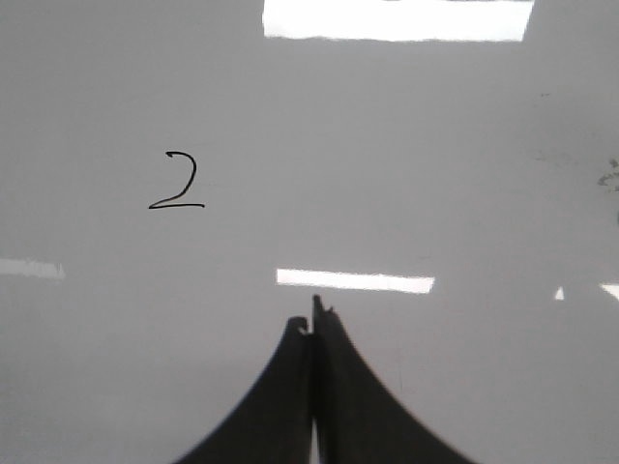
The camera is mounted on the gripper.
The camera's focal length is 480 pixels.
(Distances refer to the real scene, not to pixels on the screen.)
The direct distance between pixel (523, 393) and pixel (551, 246) works out to 0.117 m.
The camera is separated from pixel (314, 153) by 0.407 m.
Going straight from pixel (103, 279) to pixel (314, 153) covers 0.200 m.
The distance from the camera to pixel (360, 34) is 0.437 m.
The estimated depth of pixel (255, 233) from the camera is 0.388 m.
The camera sees pixel (103, 279) at a depth of 0.382 m.
The distance from the camera to pixel (523, 393) is 0.359 m.
